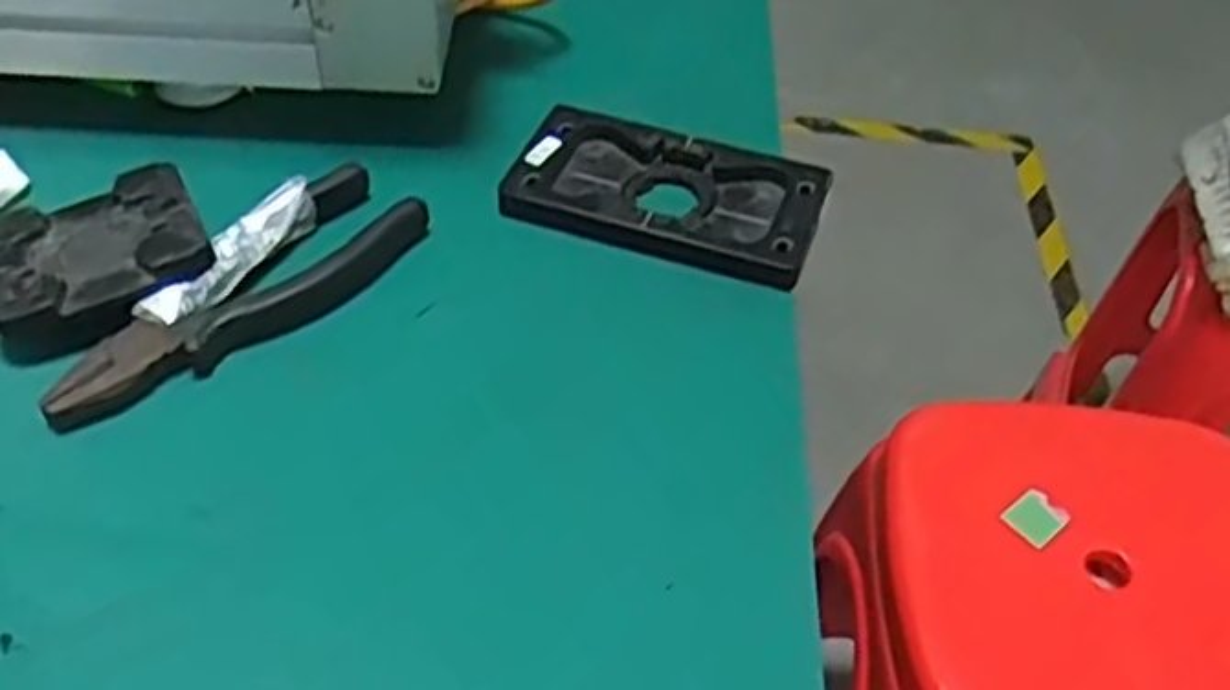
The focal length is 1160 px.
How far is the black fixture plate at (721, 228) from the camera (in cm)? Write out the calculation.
Edges: (520, 154), (815, 232)
Real span across the line of sight ≈ 12.9 cm
Apparent span = √((815 - 520)² + (232 - 154)²) = 305 px
Distance from the camera = focal length × real span / apparent span = 1160 × 12.9 / 305 = 49.1 cm
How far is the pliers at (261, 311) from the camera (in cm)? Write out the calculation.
Edges: (49, 428), (368, 176)
Real span across the line of sight ≈ 15.2 cm
Apparent span = √((368 - 49)² + (428 - 176)²) = 407 px
Distance from the camera = focal length × real span / apparent span = 1160 × 15.2 / 407 = 43.3 cm
